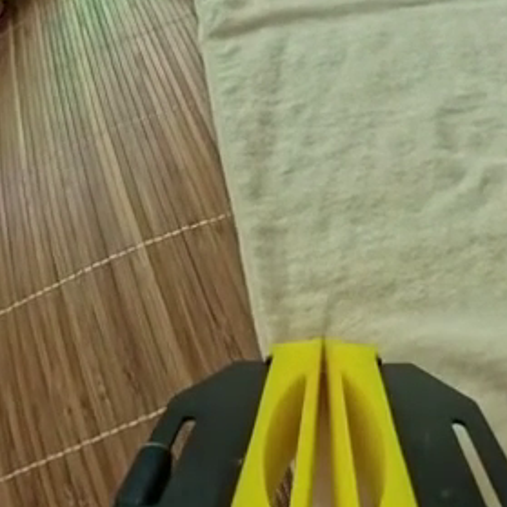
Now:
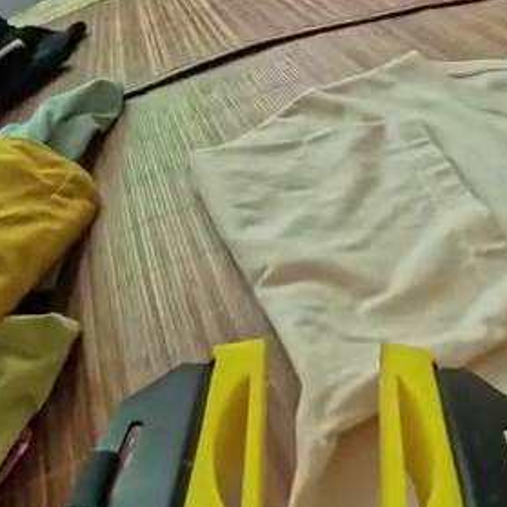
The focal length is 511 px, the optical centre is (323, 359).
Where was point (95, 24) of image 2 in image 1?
out of view
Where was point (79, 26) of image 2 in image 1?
out of view
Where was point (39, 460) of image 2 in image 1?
[7, 21]
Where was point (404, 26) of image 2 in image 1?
out of view
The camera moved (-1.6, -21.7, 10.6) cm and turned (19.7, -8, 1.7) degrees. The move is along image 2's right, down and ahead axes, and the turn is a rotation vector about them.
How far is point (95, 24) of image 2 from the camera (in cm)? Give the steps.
Match in image 1: out of view, so can't triangulate
Depth ~ 96.6 cm
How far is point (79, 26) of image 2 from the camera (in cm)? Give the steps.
Match in image 1: out of view, so can't triangulate
Depth ~ 89.4 cm
